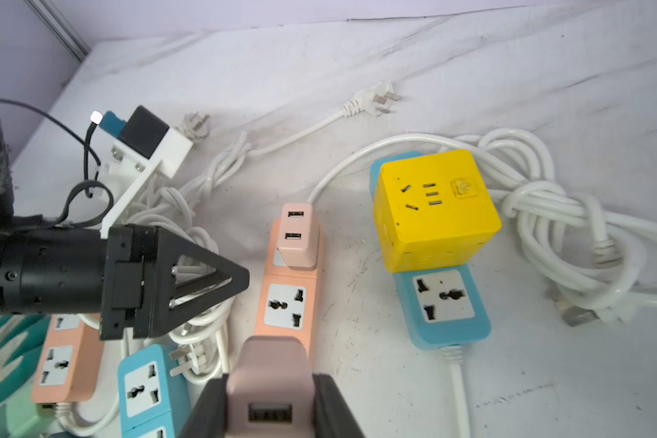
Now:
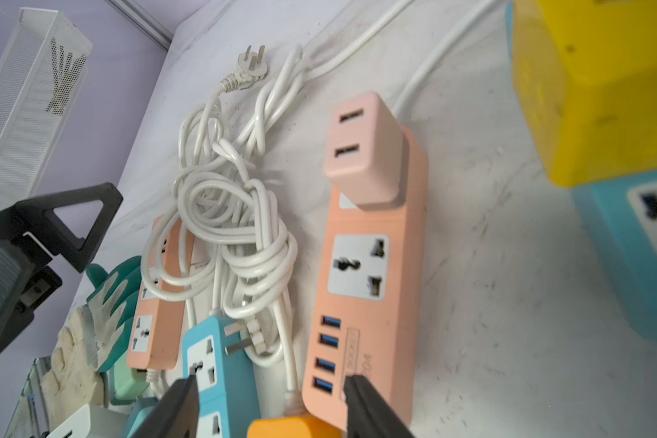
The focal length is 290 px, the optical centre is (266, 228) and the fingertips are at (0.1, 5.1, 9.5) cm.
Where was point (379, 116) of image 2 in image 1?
[312, 218]
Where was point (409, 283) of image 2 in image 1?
[315, 318]
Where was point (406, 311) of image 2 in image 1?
[313, 336]
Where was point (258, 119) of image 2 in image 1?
[208, 180]
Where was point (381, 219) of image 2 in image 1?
[301, 276]
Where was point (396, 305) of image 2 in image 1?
[309, 333]
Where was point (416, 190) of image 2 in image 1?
[321, 259]
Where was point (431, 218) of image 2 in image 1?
[326, 276]
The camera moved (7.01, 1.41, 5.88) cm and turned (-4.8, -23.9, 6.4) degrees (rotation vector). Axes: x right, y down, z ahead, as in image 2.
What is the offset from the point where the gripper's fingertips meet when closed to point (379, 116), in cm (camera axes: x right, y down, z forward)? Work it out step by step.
Match in image 1: (312, 218)
Lens distortion: small
Without the rotation = (312, 218) rotated by (4.8, 23.9, -6.4) degrees = (451, 176)
Shift in x = 451 - 379 = 72 px
Pixels from centre = 451 - 266 = 185 px
Depth = (focal length × move right - pixels from centre × move ahead) / shift = (290 × 7.01 - 185 × 5.88) / 72 = (2032.9 - 1087.8) / 72 = 945.1 / 72 = 13.1 cm
Right of the camera ≈ 5.1 cm
Down from the camera ≈ -4.8 cm
Offset = (right, down, depth) - fingertips = (5.1, -4.8, 13.1) - (0.1, 5.1, 9.5) = (5.0, -9.9, 3.6) cm
If I closed now, would that point be between the fingertips? no
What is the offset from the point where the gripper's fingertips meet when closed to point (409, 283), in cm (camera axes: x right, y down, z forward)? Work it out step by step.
Match in image 1: (315, 318)
Lens distortion: small
Without the rotation = (315, 318) rotated by (4.8, 23.9, -6.4) degrees = (465, 291)
Shift in x = 465 - 409 = 56 px
Pixels from centre = 465 - 266 = 199 px
Depth = (focal length × move right - pixels from centre × move ahead) / shift = (290 × 7.01 - 199 × 5.88) / 56 = (2032.9 - 1170.12) / 56 = 862.78 / 56 = 15.4 cm
Right of the camera ≈ 7.6 cm
Down from the camera ≈ 2.7 cm
Offset = (right, down, depth) - fingertips = (7.6, 2.7, 15.4) - (0.1, 5.1, 9.5) = (7.5, -2.4, 5.9) cm
If I closed now, would that point be between the fingertips? no
